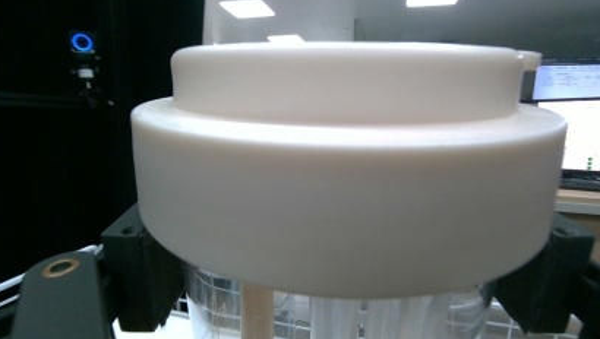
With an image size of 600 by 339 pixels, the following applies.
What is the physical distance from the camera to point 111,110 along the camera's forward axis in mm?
1197

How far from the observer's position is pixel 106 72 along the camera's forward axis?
3.894ft

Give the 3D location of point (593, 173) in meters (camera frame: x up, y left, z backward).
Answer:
(-0.018, -1.438, -1.545)

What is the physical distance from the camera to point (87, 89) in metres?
1.152

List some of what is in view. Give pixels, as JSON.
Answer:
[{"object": "wide white lid", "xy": [349, 161]}, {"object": "pale stick", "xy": [258, 314]}, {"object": "lit monitor", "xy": [581, 117]}]

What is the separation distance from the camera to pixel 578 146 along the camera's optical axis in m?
1.566

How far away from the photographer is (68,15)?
110.1 centimetres

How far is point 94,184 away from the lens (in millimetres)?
1244

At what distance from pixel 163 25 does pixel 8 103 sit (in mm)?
571

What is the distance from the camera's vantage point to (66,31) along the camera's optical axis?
1.105 metres

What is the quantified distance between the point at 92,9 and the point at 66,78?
282mm

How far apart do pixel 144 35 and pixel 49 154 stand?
55.6cm

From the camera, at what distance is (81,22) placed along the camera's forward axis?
1.143 metres

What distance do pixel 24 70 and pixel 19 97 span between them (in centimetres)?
11.6

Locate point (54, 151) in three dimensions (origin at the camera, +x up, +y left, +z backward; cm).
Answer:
(6.4, 85.7, -110.5)
